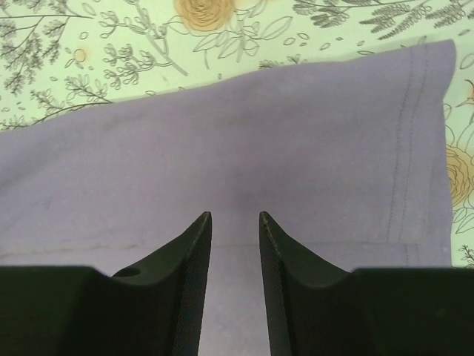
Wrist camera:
<question>Tell me whether the jaws would still fall short of the lavender fabric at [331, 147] once pushed 0.03 meters along their axis.
A. Yes
B. No</question>
<answer>A. Yes</answer>
<question>Left or right of the gripper: the lavender fabric?
A. right
B. left</question>
<answer>A. right</answer>
